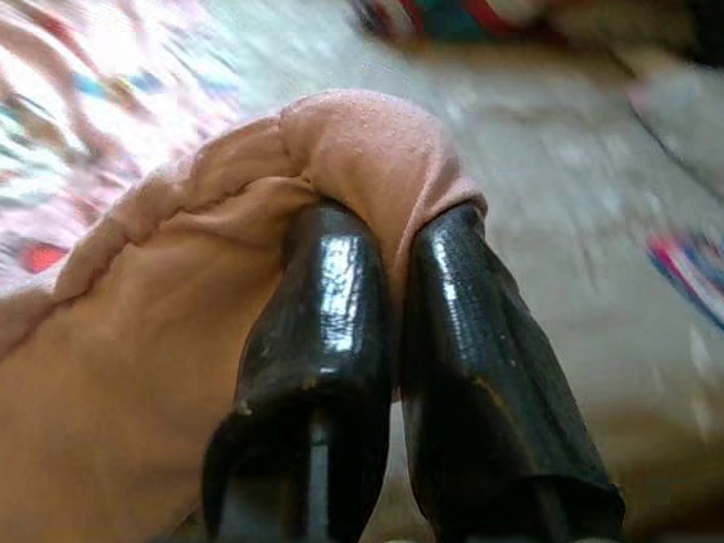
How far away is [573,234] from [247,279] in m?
0.634

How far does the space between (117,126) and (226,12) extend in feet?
1.295

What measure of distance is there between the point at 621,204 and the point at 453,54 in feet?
1.373

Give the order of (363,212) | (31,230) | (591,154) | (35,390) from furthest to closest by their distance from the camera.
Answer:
1. (591,154)
2. (31,230)
3. (35,390)
4. (363,212)

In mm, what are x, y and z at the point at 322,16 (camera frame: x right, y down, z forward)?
(-76, -481, 942)

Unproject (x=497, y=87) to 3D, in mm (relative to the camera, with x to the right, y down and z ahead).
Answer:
(236, -323, 885)

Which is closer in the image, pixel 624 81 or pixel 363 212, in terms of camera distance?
pixel 363 212

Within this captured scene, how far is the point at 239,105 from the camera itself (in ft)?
2.316

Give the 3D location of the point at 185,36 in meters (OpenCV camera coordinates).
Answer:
(-0.285, -0.377, 0.801)

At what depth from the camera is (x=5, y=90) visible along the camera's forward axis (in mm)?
625

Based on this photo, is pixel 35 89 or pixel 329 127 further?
pixel 35 89

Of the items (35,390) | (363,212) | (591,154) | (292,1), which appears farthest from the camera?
(292,1)

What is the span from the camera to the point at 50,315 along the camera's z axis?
123 mm

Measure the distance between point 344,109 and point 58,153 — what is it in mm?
593

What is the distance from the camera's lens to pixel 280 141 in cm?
9.7

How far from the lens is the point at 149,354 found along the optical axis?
4.44 inches

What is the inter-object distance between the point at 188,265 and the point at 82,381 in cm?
4.0

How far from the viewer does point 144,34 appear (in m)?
0.783

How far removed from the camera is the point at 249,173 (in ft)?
0.331

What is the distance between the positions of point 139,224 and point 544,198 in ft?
2.210

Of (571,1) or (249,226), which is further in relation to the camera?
(571,1)

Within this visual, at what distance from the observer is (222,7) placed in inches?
34.99

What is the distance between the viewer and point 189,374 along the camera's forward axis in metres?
0.113
